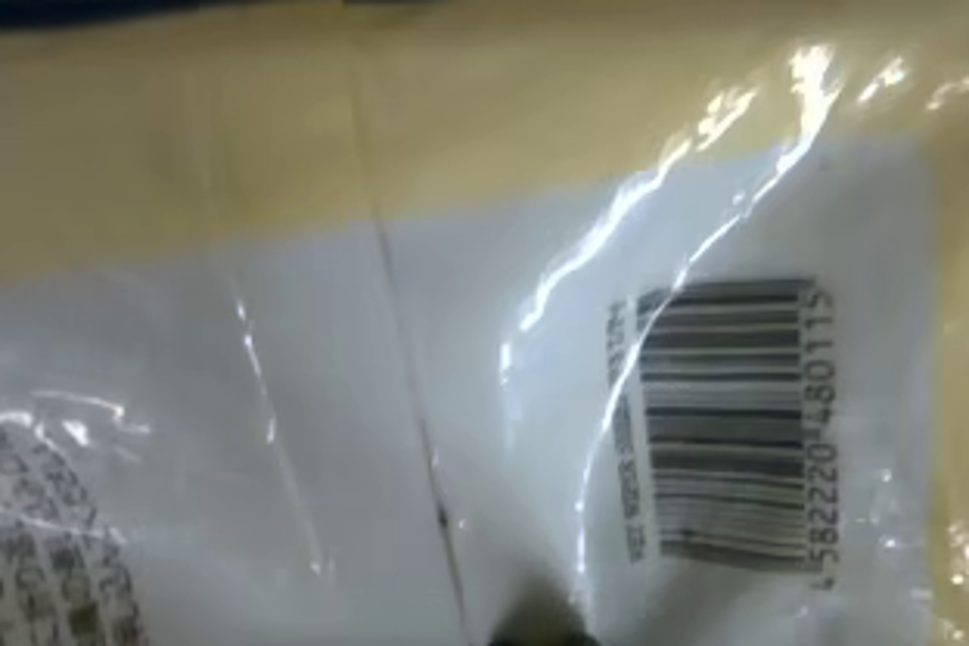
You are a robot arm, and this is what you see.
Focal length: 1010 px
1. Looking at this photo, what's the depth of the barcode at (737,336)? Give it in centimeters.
9.9cm or so.
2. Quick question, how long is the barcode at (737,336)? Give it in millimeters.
My estimate is 30mm.
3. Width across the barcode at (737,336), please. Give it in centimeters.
Roughly 1.8cm.
